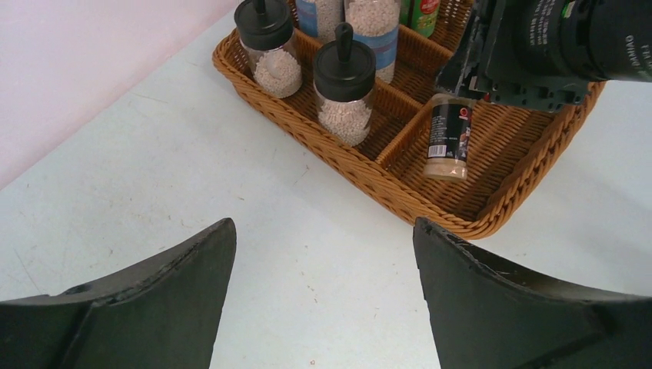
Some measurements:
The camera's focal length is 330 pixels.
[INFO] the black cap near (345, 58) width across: 6.5 cm.
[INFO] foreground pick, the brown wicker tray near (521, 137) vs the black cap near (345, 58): The black cap.
